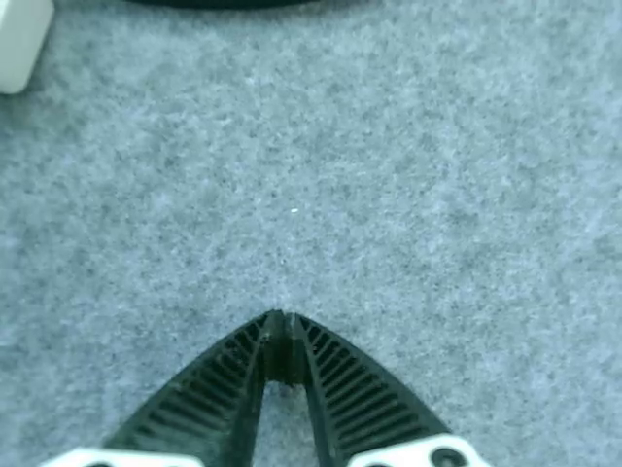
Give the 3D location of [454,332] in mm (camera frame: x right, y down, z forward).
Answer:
(41, 30, 135)

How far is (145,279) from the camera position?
12.3 centimetres

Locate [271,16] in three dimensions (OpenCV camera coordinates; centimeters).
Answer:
(-1.4, -6.2, 12.6)

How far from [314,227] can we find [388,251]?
0.02 metres

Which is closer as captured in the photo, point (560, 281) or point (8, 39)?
point (8, 39)

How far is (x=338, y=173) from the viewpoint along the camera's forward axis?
0.13 metres

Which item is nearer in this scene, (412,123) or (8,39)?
(8,39)

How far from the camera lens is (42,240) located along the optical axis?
0.12 metres

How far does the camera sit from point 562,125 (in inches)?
5.45

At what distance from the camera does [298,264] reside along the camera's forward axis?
0.421 feet

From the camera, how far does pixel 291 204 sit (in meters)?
0.13

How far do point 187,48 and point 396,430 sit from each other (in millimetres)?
110

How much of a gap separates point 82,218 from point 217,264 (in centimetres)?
3.8

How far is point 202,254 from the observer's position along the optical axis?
0.409 feet

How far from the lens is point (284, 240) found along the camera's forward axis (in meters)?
0.13

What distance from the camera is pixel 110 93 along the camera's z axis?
12.1cm

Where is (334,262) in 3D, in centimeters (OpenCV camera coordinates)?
(0.4, 0.8, 13.0)

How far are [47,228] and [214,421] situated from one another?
7.7cm

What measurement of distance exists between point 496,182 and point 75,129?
12.3 cm

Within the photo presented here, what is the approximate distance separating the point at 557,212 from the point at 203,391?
0.382 feet

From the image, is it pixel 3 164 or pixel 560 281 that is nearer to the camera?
pixel 3 164
